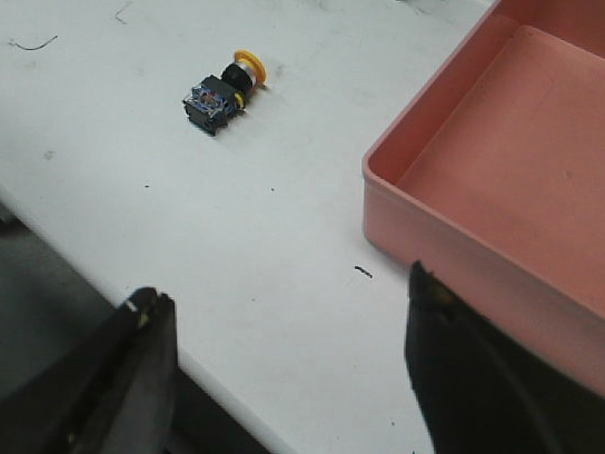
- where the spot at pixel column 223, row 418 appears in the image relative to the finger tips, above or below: below
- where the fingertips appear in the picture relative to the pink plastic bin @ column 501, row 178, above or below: below
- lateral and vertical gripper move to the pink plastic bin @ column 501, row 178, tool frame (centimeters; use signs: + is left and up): -18.0, -9.3
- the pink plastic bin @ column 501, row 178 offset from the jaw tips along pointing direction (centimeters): 33.0
